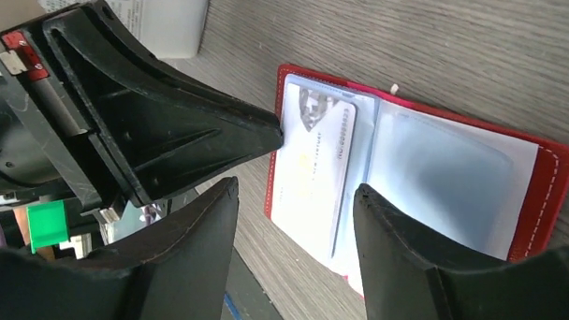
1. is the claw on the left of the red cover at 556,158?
Yes
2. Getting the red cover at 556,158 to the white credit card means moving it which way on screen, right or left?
Left
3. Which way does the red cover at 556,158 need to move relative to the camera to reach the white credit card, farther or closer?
Farther
